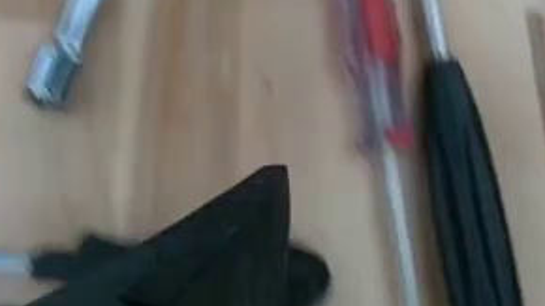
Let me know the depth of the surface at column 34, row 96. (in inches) The camera is 8.6 inches from the surface at column 34, row 96.
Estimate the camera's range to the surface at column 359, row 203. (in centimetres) 23.8 centimetres, roughly.
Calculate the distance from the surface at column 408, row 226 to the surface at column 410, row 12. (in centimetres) I get 9.3 centimetres.
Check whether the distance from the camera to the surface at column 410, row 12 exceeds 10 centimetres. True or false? True
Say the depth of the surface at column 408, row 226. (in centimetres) 23.6 centimetres from the camera.
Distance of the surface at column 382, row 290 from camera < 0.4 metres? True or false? True
